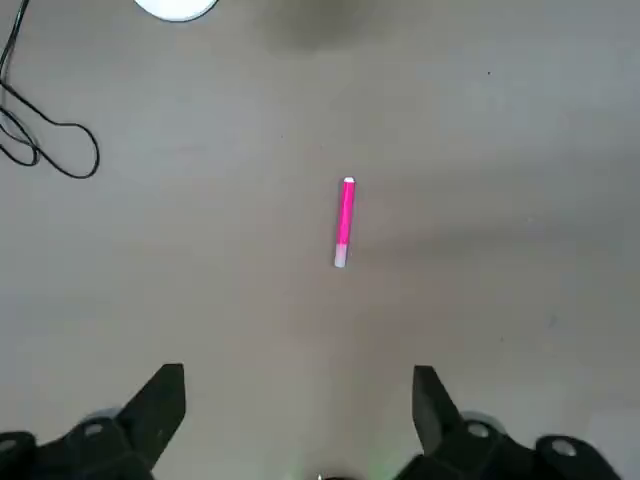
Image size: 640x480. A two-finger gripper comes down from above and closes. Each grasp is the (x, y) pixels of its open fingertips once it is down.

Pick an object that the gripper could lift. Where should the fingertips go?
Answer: [[331, 221], [356, 224]]

